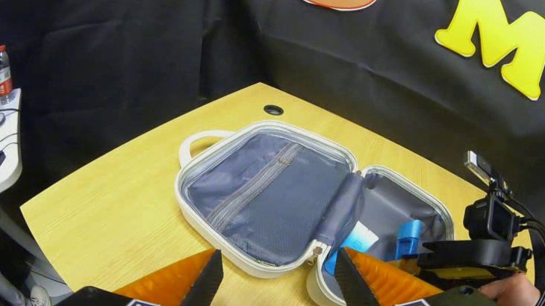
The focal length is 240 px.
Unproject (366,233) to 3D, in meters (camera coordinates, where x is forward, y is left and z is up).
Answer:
(0.339, -0.149, -0.147)

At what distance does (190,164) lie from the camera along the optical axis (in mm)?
297

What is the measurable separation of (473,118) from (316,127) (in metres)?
0.432

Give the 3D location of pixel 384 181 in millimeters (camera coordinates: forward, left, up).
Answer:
(396, -204, -60)

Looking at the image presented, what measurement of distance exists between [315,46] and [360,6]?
183mm

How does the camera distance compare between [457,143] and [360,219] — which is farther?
[457,143]

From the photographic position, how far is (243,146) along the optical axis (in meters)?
0.377

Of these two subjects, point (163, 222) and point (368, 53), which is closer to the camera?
point (163, 222)

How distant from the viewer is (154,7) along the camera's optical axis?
0.546 metres

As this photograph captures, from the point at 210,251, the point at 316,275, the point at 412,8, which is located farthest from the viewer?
the point at 412,8

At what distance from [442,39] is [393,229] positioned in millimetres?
499

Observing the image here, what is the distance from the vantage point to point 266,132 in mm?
417

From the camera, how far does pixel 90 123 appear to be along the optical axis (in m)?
0.672

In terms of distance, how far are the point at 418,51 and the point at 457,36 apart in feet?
0.390

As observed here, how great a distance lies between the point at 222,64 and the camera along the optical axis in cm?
75.0

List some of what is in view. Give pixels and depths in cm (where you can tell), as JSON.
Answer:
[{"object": "bottle", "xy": [408, 236]}, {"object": "white suitcase", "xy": [266, 195], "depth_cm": 31.2}, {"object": "table", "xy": [122, 210], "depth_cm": 28.3}]

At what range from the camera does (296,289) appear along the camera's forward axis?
251 millimetres

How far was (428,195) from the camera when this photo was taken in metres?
0.366
